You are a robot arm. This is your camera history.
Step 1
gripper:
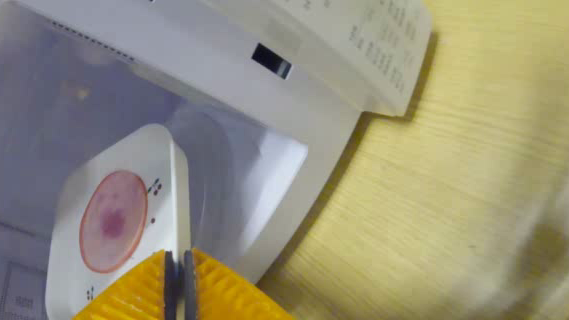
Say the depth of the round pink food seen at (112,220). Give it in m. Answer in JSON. {"value_m": 0.189}
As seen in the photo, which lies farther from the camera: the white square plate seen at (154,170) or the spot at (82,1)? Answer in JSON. {"value": "white square plate seen at (154,170)"}
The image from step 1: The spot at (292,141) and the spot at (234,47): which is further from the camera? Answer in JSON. {"value": "spot at (292,141)"}
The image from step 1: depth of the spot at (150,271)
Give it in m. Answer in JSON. {"value_m": 0.117}
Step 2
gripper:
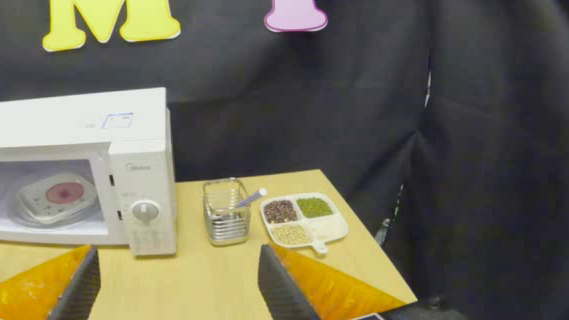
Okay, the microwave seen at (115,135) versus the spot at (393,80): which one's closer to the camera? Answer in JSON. {"value": "microwave seen at (115,135)"}
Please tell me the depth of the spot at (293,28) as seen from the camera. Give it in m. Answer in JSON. {"value_m": 0.749}
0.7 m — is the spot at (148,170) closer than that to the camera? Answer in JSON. {"value": true}
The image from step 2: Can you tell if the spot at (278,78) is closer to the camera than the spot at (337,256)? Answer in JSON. {"value": false}
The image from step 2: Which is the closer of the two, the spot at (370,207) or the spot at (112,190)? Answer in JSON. {"value": "spot at (112,190)"}
